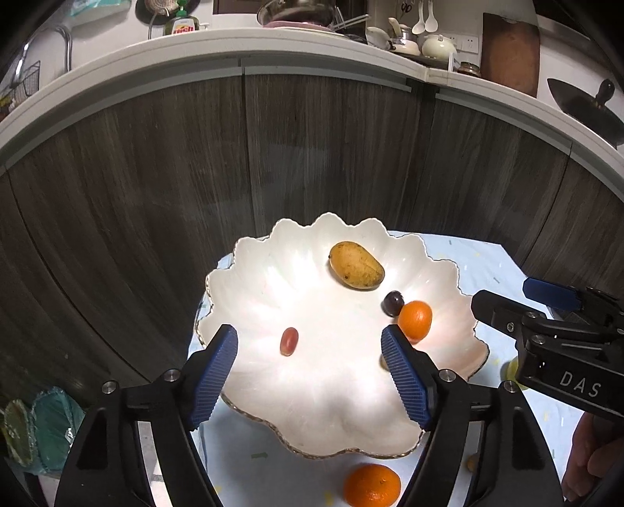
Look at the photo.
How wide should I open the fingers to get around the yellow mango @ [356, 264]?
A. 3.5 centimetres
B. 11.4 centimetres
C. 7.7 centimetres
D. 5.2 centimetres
D.
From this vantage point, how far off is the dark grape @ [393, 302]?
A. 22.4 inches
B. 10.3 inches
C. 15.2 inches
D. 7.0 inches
B.
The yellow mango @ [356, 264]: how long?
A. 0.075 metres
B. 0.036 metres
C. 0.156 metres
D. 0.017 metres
A.
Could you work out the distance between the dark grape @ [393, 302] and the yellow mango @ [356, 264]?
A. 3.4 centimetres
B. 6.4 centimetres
B.
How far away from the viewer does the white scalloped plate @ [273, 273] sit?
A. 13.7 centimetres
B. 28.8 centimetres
B.
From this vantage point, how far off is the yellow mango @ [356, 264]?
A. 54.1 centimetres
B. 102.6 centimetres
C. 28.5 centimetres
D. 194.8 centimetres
C.
